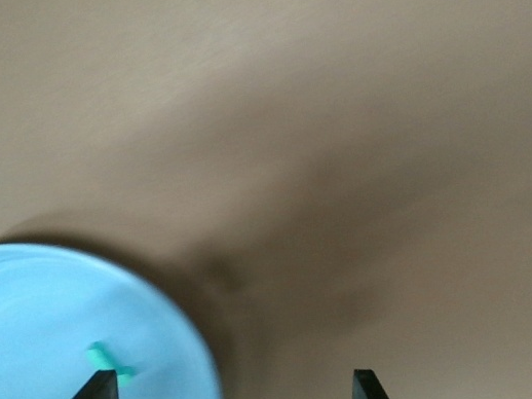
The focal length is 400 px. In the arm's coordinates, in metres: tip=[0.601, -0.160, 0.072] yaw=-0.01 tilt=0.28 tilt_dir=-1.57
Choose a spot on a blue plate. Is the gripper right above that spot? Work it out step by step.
Blue plate: pixel (20, 311)
Going straight down, the gripper lands at: (243, 285)
Offset right in the image ~ -0.133 m
Offset up in the image ~ -0.009 m
Image right, in the arm's axes = (cos(yaw), sin(yaw)) = (cos(-0.01), sin(-0.01)) = (1.000, -0.010)
Image up, in the arm's axes = (-sin(yaw), cos(yaw)) = (0.010, 1.000)
Move = offset right * image right + offset up * image up = -0.133 * (1.000, -0.010) + (-0.009) * (0.010, 1.000) = (-0.133, -0.008) m
New position = tip + move = (0.601, -0.160) + (-0.133, -0.008) = (0.468, -0.168) m
Distance to move = sqrt((-0.133)**2 + (-0.008)**2) = 0.133 m
Lined up (within 0.02 m)? 0.133 >= 0.02, so no
